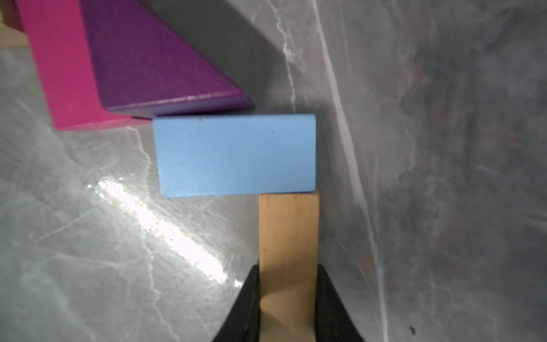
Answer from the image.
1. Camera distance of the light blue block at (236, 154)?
It's roughly 7.3 cm from the lens.
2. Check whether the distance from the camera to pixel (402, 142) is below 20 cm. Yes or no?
Yes.
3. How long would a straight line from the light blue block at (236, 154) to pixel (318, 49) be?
They're about 5.7 cm apart.
